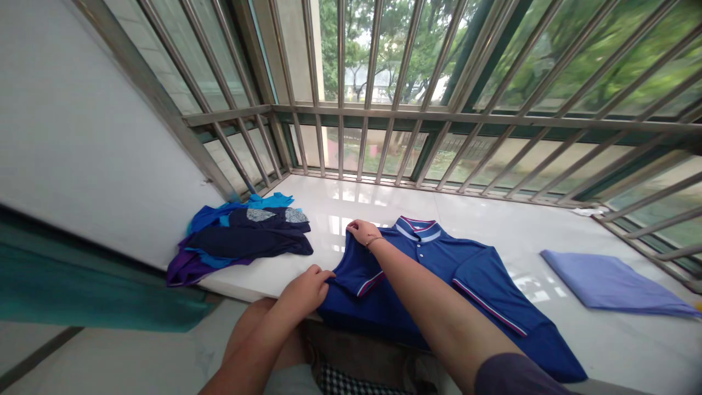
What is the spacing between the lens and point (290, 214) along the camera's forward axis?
2.139 ft

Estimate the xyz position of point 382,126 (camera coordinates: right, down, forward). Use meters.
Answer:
(0.155, -0.366, 0.720)

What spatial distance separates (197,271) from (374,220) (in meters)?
0.948

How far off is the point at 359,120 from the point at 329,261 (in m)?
0.696

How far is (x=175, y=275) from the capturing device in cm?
46.2

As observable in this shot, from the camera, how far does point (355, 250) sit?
0.534 meters

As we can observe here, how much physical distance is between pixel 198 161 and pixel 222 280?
1.653 ft

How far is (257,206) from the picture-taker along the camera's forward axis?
0.676 m

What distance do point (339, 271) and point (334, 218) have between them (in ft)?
2.709

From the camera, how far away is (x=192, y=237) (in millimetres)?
514

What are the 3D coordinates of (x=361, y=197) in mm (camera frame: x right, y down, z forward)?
(95, 44, 1047)

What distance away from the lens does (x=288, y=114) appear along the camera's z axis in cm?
77.9

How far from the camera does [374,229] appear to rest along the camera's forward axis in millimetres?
545

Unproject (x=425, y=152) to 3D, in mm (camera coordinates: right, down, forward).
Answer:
(361, -241, 775)

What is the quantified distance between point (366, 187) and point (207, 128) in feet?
2.364

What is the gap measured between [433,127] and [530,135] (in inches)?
12.69

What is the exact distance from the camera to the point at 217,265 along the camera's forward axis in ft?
1.570

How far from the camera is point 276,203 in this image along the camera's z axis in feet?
2.360
